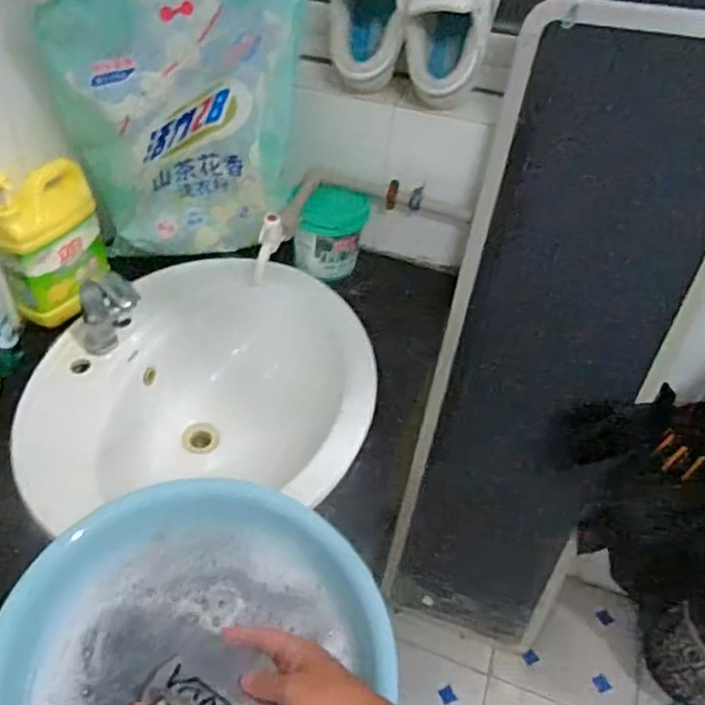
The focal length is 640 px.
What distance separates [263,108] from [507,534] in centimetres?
91.5

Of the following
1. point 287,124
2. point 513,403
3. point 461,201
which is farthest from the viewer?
point 513,403

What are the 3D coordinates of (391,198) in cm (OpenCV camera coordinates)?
(5.8, -24.1, 101.8)

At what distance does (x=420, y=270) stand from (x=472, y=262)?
0.124 metres

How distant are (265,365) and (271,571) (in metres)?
0.407

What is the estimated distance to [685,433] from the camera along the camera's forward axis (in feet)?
3.566

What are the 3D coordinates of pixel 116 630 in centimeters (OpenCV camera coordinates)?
(-21.8, 25.6, 57.9)

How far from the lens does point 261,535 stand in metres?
0.640

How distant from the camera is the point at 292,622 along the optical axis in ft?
1.986

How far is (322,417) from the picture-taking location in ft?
3.180

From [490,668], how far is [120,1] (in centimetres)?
138.9

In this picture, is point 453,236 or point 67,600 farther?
point 453,236

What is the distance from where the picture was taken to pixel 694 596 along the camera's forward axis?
4.127ft

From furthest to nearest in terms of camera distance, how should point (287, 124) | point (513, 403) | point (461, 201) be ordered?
1. point (513, 403)
2. point (461, 201)
3. point (287, 124)

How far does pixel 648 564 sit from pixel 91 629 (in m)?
1.052

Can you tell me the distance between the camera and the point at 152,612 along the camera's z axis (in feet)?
1.950

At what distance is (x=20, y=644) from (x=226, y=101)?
750 millimetres

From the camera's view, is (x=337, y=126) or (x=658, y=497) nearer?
(x=337, y=126)

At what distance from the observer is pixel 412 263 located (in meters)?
1.111

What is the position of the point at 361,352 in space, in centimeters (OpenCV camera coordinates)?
(1.0, 0.0, 93.2)

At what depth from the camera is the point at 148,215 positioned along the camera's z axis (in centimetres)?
100.3

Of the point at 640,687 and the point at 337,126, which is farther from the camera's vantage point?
the point at 640,687

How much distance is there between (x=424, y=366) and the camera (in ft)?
3.825
